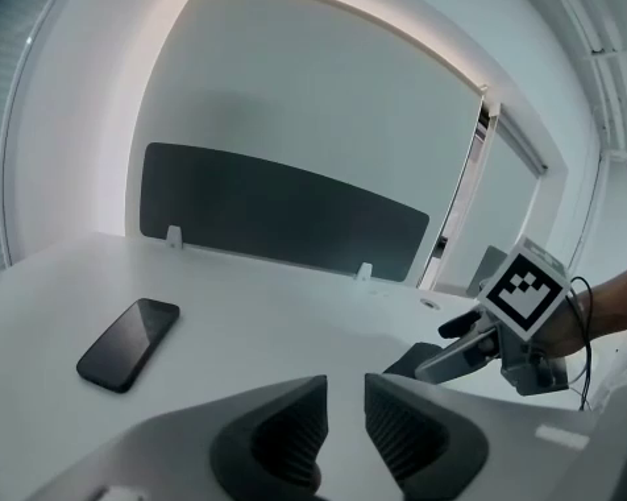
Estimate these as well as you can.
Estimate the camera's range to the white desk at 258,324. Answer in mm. 291 millimeters.
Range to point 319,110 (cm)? It's about 59.8 centimeters away.
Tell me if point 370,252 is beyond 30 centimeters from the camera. Yes
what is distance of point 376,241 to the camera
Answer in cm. That's 55.4 centimeters.
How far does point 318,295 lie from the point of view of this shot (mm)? I'd estimate 426 millimeters.
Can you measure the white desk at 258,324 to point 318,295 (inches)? It's about 6.5 inches.
